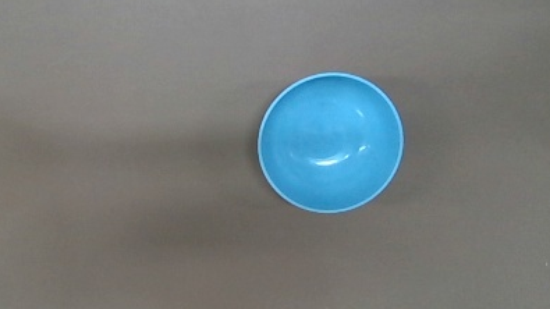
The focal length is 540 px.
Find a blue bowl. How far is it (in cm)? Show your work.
Pixel: (329, 142)
Endpoints: (279, 194), (381, 92)
Size in the image = √((381 − 279)² + (194 − 92)²) = 144 px
Actual size ≈ 13.7 cm
Depth = focal length × actual size / size in the image = 540 × 13.7 / 144 = 51.4 cm
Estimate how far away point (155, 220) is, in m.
0.585
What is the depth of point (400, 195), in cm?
55.9
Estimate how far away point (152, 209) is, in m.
0.582
